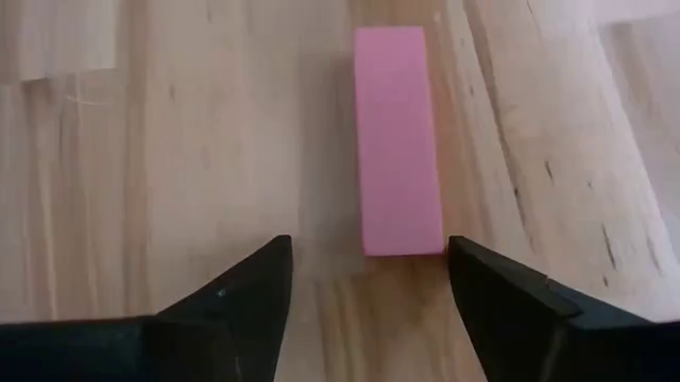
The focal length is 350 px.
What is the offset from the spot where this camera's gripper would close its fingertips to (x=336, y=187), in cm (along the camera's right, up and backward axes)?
(-1.4, 2.0, -0.7)

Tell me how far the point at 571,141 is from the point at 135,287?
154 millimetres

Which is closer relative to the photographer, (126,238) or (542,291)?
(542,291)

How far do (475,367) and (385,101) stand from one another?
86 mm

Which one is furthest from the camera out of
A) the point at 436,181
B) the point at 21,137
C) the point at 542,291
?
the point at 21,137

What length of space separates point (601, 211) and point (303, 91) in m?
0.109

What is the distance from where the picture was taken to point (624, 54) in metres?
0.124

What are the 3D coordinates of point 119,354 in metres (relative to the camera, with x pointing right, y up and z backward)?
(-0.024, -0.017, -0.035)

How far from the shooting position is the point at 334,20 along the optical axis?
0.128m

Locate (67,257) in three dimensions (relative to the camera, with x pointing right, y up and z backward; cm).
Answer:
(-9.2, -2.2, -11.2)

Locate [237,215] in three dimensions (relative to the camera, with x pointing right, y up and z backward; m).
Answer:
(-0.036, -0.008, -0.115)

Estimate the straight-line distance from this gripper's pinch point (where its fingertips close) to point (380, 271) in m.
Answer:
0.007

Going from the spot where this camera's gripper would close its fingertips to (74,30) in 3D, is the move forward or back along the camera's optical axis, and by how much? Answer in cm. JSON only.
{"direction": "forward", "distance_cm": 1.9}

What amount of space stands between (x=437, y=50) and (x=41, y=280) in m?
0.156

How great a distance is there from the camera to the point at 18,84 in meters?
0.125

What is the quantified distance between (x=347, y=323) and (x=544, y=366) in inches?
2.26

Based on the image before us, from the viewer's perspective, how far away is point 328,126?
4.72 inches

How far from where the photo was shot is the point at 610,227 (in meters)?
0.112

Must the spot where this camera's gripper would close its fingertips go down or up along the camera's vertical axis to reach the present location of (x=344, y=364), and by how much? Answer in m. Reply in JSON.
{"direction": "down", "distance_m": 0.035}

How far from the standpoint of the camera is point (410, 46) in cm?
10.8

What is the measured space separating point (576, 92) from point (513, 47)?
0.090ft

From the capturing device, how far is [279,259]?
0.283 ft

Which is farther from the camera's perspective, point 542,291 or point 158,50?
point 158,50

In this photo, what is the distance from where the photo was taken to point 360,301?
0.357 ft

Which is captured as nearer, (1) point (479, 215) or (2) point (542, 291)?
(2) point (542, 291)

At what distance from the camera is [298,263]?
0.111m

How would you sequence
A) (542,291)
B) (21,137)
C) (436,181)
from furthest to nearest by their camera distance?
(21,137) → (436,181) → (542,291)
